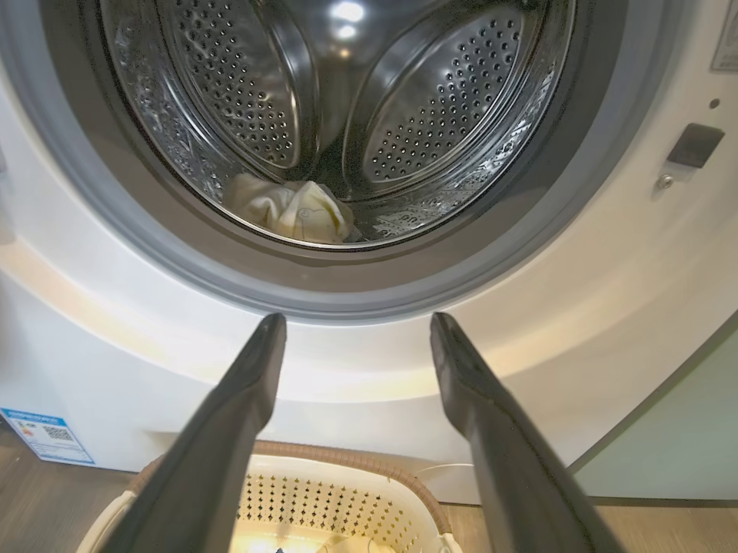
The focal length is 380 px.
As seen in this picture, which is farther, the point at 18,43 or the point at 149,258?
the point at 149,258

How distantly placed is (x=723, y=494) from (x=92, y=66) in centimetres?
78.8

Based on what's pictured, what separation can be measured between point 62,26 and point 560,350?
1.206ft

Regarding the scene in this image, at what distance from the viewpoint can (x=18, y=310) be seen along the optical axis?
0.262 m

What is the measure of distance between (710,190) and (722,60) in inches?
2.88

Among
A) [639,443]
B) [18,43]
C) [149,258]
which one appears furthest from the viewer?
[639,443]

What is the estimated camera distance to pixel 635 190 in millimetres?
217

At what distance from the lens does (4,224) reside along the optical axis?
234mm

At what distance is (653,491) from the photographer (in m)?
0.452

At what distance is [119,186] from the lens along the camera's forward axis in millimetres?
221

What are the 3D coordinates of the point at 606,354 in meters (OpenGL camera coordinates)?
(0.179, -0.059, -0.282)

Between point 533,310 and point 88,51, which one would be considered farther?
point 533,310

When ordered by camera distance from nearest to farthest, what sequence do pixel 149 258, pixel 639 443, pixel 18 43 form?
pixel 18 43 < pixel 149 258 < pixel 639 443

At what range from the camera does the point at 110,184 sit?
22.0cm

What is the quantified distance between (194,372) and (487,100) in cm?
45.9

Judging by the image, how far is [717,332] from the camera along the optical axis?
0.269 meters

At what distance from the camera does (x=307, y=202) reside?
15.02 inches

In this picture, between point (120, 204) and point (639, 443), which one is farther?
point (639, 443)

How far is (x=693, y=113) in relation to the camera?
189mm

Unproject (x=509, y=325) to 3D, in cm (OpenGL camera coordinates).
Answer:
(10.7, -3.8, -28.8)

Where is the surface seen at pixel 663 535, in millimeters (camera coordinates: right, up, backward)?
(423, -373, -523)

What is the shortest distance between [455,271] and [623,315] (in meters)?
0.119

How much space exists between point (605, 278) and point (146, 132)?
13.66 inches
